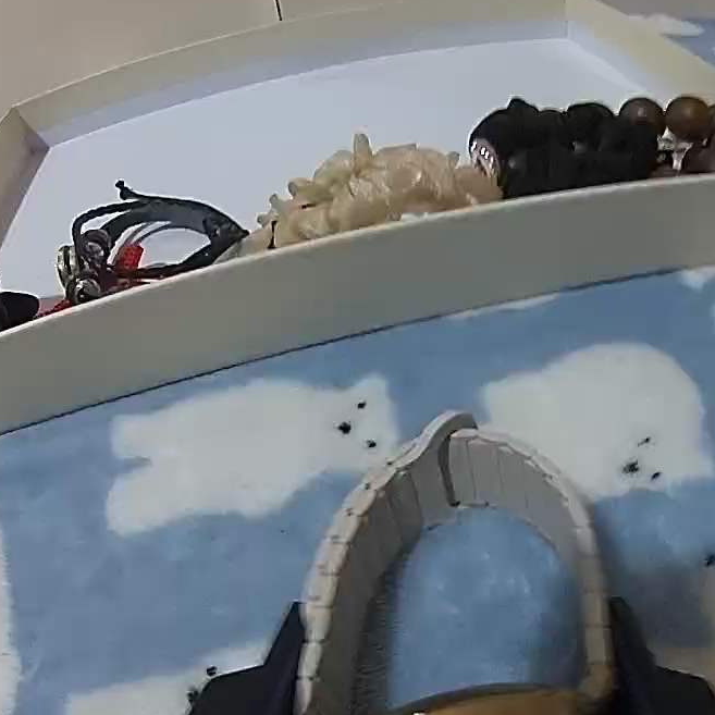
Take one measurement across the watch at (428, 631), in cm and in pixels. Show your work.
Actual size ≈ 5.0 cm
Opposite edges: (305, 624), (610, 642)
Apparent size = sqrt((610 - 305)^2 + (642 - 624)^2) = 306 px
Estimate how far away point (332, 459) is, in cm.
16.2
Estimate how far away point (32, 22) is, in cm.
32.1
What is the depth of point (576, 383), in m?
0.17
